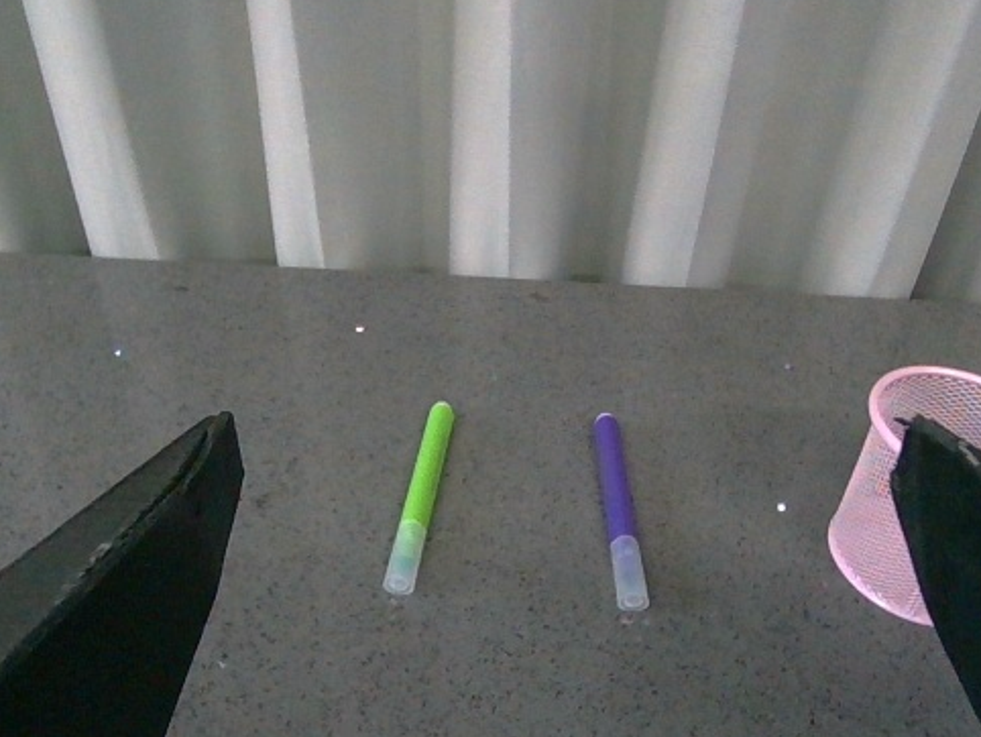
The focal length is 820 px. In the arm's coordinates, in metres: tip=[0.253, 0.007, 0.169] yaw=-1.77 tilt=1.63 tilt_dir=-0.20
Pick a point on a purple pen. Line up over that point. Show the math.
Purple pen: at (619, 516)
Where the gripper would land: below the picture
Offset right in the picture ≈ 0.071 m
Offset up in the picture ≈ 0.257 m
Picture right, in the arm's axes = (cos(yaw), sin(yaw)) = (cos(-1.77), sin(-1.77)) = (-0.198, -0.980)
Picture up, in the arm's axes = (-sin(yaw), cos(yaw)) = (0.980, -0.198)
Move = offset right × picture right + offset up × picture up = 0.071 × (-0.198, -0.980) + 0.257 × (0.980, -0.198) = (0.238, -0.120) m
Target = tip + move = (0.253, 0.007) + (0.238, -0.120) = (0.491, -0.113) m
Length of the move = √(0.238² + (-0.120)²) = 0.267 m
Already lined up (within 0.02 m)? 0.267 ≥ 0.02, so no
